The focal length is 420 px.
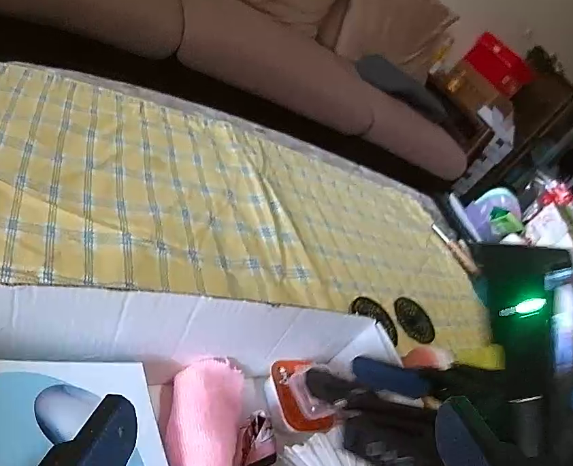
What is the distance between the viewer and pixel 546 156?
2564 millimetres

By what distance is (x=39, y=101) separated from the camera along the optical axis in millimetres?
353

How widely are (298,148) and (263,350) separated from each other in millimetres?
411

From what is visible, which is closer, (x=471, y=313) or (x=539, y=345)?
(x=539, y=345)

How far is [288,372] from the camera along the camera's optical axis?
27.1 centimetres

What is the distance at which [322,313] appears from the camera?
0.839ft

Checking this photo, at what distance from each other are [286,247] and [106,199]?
179mm

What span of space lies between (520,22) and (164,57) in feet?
7.59

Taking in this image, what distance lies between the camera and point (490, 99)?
2054 millimetres

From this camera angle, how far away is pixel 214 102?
1.02 meters

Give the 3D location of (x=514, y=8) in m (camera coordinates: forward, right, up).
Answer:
(2.011, 1.353, 1.406)

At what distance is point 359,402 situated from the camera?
0.19m

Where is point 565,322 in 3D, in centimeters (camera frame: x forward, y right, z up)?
(12.4, 10.0, -2.9)

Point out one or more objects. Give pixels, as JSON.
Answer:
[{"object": "blue-and-white booklet", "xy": [29, 462]}]

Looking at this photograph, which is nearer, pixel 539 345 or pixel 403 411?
pixel 539 345

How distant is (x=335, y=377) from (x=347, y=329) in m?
0.05

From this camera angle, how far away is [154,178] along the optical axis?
1.224ft

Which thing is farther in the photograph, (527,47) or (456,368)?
(527,47)
